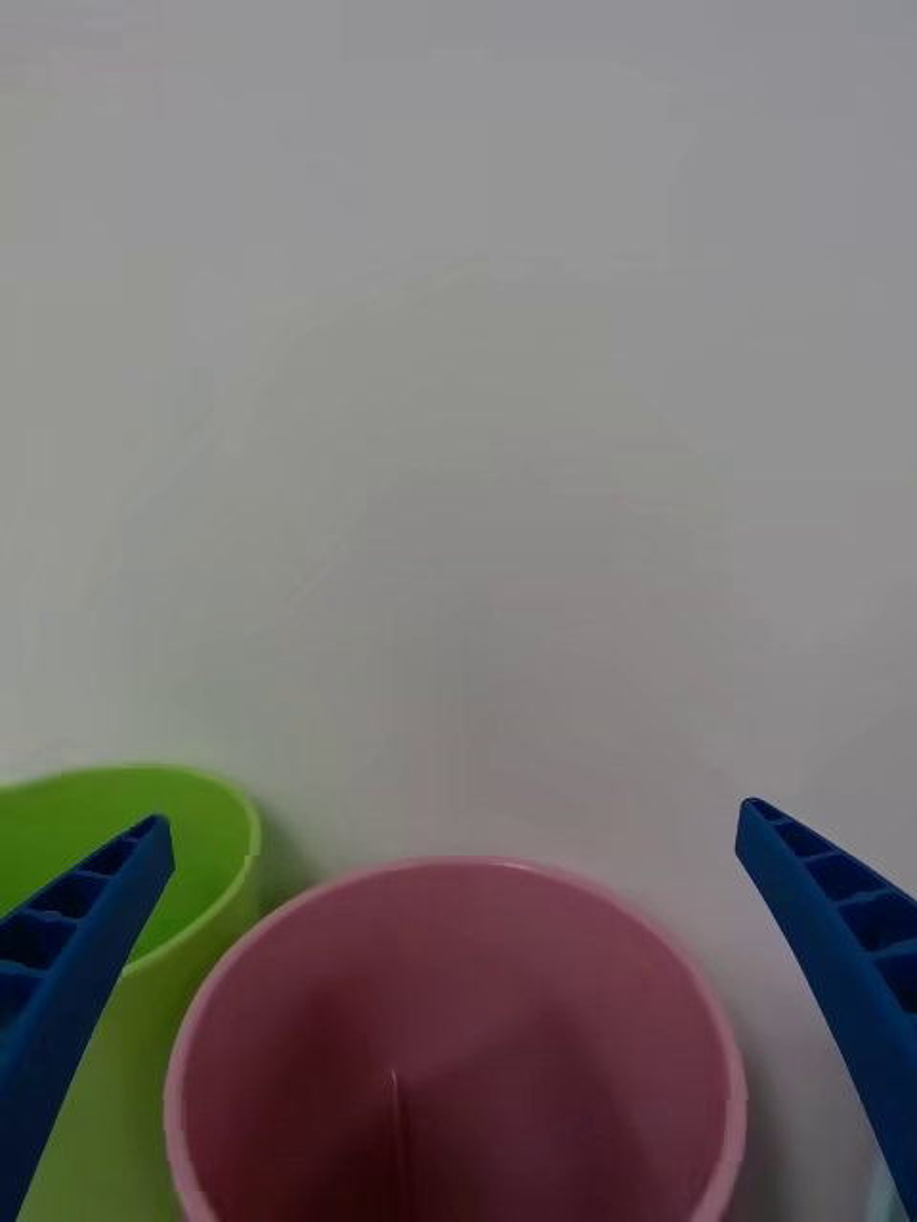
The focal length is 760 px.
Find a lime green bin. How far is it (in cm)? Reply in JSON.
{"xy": [106, 1148], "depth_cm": 26.4}
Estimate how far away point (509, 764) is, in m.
0.29
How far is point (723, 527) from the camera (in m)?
0.23
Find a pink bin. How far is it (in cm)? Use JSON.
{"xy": [449, 1037], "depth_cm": 30.5}
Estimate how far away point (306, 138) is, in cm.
25.6
